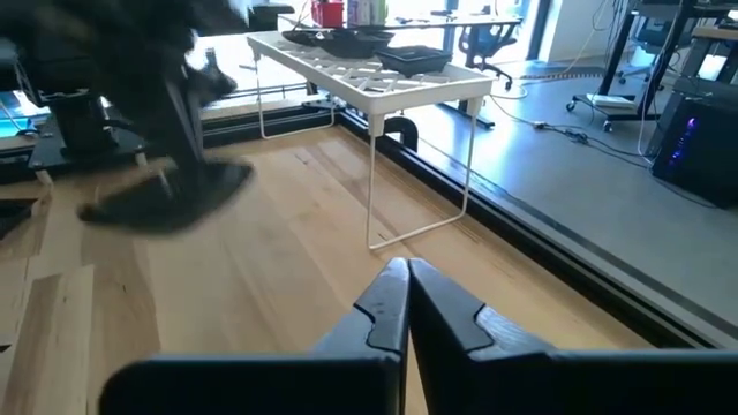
| farther-by the spot at pixel <507, 66> vs the rack located at <369, 75> | 12.4 ft |
| the spot at pixel <577, 42> depth value | 13.5 ft |
| sensor-to-spot at pixel <595, 102> distance | 10.5 ft |
| estimated depth of the spot at pixel <497, 231> | 1.3 ft |
| depth of the spot at pixel <590, 191> | 7.3 ft |
| the spot at pixel <377, 131> depth value | 1.0 ft |
